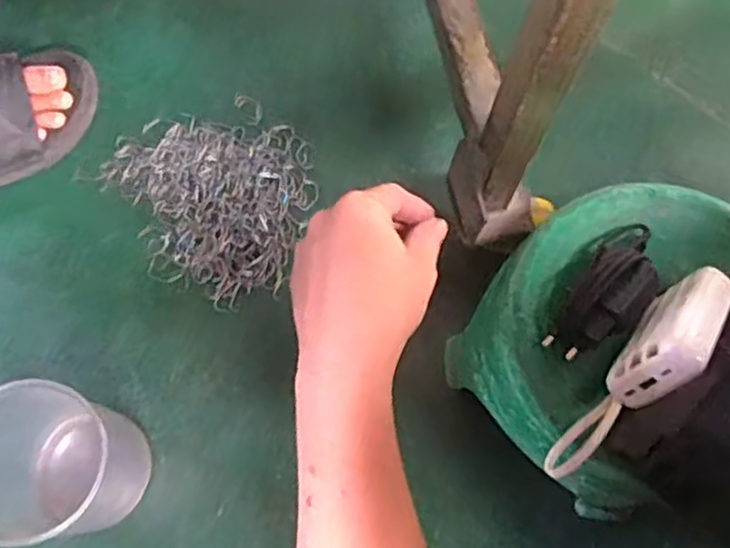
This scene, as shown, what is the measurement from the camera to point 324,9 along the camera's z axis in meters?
0.723

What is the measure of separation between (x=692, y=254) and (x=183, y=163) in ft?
1.466

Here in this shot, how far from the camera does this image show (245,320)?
618 millimetres

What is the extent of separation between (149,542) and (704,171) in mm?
615

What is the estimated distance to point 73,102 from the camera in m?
0.665

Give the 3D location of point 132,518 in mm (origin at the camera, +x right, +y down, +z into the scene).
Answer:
(-190, 200, 560)

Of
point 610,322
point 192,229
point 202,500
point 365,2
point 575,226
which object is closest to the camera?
point 610,322

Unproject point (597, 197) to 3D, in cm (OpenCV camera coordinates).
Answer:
(16.4, -5.4, 48.4)

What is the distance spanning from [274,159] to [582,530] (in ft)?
1.414

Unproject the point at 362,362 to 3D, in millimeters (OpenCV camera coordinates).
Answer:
(-1, 41, 320)

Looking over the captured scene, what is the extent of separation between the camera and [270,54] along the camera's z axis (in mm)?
732

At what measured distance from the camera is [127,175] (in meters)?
0.654

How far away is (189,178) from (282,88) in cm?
16.2

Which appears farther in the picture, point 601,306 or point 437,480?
point 437,480

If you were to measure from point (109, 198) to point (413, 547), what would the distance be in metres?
0.476

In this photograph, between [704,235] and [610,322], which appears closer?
[610,322]

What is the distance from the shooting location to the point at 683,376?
15.23 inches

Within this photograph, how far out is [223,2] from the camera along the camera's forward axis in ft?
2.372

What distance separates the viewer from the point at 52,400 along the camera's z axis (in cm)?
47.0

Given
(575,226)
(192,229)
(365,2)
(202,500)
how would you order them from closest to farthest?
(575,226) → (202,500) → (192,229) → (365,2)

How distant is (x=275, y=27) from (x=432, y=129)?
20.0 centimetres

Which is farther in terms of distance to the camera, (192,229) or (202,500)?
(192,229)

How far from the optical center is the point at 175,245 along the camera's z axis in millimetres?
634
